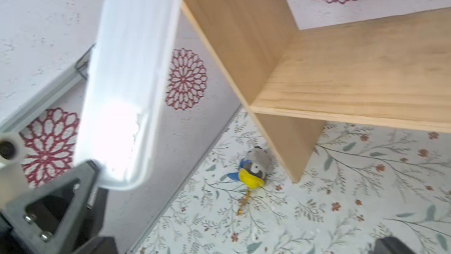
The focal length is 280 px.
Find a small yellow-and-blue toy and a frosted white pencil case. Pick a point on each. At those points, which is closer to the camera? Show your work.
Small yellow-and-blue toy: at (253, 172), depth: about 59.4 cm
Frosted white pencil case: at (130, 59), depth: about 27.7 cm
Depths: 27.7 < 59.4
Closer to the camera: frosted white pencil case
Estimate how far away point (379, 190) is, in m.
0.480
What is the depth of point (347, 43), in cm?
44.4
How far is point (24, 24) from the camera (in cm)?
56.3
